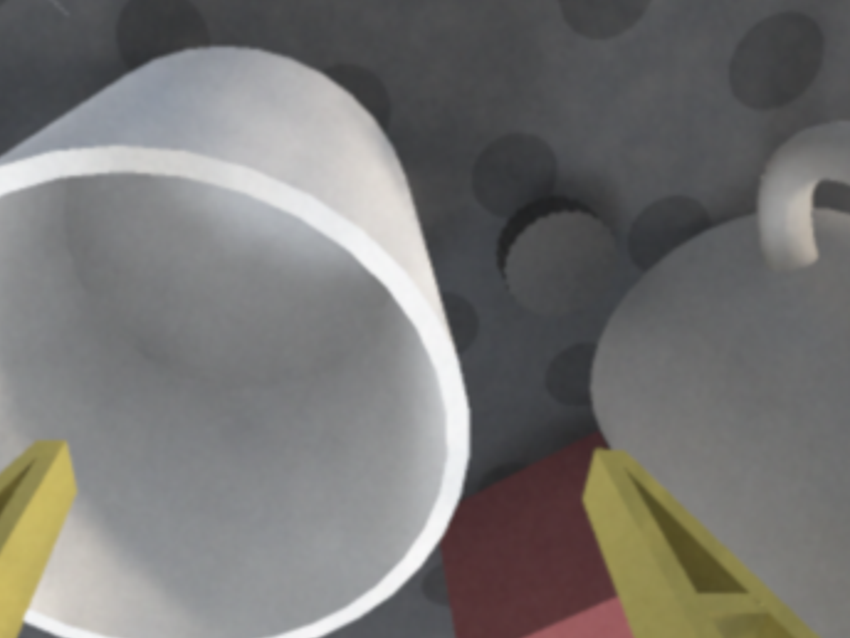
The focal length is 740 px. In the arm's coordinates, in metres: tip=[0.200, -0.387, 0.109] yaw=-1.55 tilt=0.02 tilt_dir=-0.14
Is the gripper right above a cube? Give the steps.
Cube: at (547, 614)
Going straight down, the gripper lands at: (333, 241)
Error right in the picture ≈ 0.054 m
Error up in the picture ≈ -0.076 m
Picture right, in the arm's axes = (cos(yaw), sin(yaw)) = (cos(-1.55), sin(-1.55)) = (0.021, -1.000)
Picture up, in the arm's axes = (-sin(yaw), cos(yaw)) = (1.000, 0.021)
Move = error right × picture right + error up × picture up = 0.054 × (0.021, -1.000) + (-0.076) × (1.000, 0.021) = (-0.075, -0.056) m
New position = tip + move = (0.200, -0.387) + (-0.075, -0.056) = (0.125, -0.443) m
Length of the move = √((-0.075)² + (-0.056)²) = 0.094 m
Lined up (within 0.02 m)? 0.094 ≥ 0.02, so no
